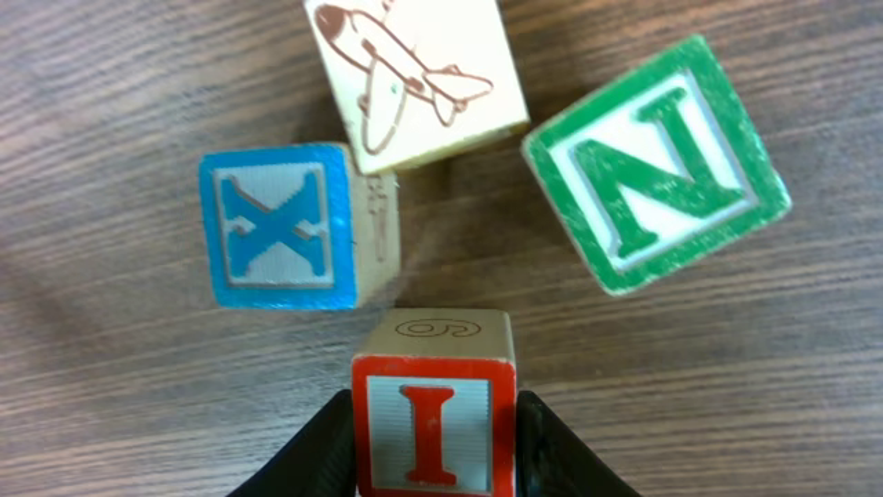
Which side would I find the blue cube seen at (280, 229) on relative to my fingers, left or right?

Left, as far as I can tell.

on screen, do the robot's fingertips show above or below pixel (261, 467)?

In the picture, the robot's fingertips are above pixel (261, 467).

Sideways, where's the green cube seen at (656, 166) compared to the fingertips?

That's 33 mm to the right.

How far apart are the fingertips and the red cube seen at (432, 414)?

The red cube seen at (432, 414) is 15 mm away.

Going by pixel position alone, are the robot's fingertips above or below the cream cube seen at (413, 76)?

The robot's fingertips appear below the cream cube seen at (413, 76) in the photo.

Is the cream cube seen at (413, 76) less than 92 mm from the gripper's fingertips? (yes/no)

yes

